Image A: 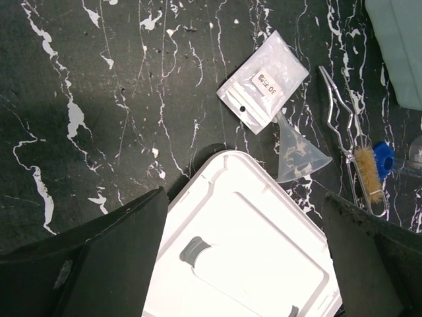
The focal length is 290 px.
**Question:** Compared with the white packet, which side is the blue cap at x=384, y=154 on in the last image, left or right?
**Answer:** right

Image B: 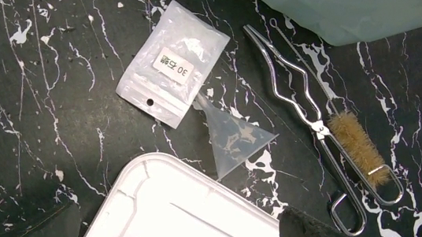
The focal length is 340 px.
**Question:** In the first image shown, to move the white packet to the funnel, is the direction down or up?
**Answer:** down

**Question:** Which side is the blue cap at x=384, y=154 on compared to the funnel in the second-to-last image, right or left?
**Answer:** right

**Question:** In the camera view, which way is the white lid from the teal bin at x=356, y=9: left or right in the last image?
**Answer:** left

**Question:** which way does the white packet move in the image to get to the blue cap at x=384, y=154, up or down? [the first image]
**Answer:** down

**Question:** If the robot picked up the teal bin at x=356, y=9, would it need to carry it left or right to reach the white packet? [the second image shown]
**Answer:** left

